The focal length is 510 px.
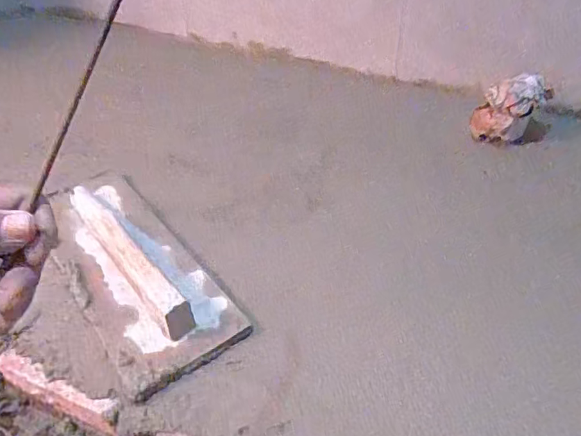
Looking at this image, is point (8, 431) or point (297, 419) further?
point (8, 431)

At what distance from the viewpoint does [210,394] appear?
2.030 feet

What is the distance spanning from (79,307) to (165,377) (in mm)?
184

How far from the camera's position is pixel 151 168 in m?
0.957

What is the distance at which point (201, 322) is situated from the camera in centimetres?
67.0

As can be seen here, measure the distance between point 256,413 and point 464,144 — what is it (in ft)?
2.408

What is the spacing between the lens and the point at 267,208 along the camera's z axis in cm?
94.0

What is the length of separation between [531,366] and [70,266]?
2.133 feet

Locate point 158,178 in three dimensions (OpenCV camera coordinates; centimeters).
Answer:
(-25.2, -7.6, 96.5)

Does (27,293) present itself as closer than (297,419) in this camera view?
Yes

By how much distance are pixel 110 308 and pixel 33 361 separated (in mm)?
112

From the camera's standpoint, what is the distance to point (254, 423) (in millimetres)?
593

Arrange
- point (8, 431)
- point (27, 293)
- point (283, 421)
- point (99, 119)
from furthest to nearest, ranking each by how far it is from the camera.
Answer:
point (99, 119) > point (8, 431) > point (283, 421) > point (27, 293)

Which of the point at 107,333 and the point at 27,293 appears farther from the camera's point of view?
the point at 107,333

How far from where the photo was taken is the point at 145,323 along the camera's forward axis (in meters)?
0.680

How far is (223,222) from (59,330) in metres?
0.349

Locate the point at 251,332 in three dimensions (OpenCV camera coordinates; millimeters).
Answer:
(-52, 152, 681)

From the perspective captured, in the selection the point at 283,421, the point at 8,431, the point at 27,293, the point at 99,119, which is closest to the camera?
the point at 27,293

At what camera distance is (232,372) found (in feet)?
2.104

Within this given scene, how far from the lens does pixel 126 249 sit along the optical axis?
0.714 m

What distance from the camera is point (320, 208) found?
92.6 centimetres

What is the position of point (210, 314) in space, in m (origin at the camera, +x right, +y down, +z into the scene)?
(-0.106, 0.128, 0.679)

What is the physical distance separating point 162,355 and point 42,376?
155 millimetres
